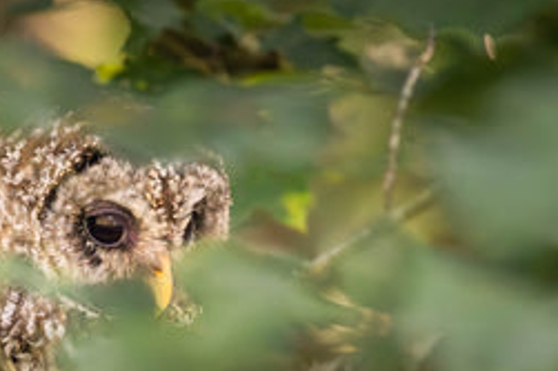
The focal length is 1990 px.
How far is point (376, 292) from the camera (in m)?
0.68
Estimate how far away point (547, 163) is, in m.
0.62
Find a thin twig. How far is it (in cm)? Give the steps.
Pixel: (403, 116)
Edge pixels: (385, 209), (430, 27)
Span in the image = √((430 − 385)² + (209 − 27)²) = 187 px
True span ≈ 10.0 cm
Distance = focal length × true span ÷ span in the image = 1990 × 10.0 ÷ 187 = 106.4 cm
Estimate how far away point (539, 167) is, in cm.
62.4
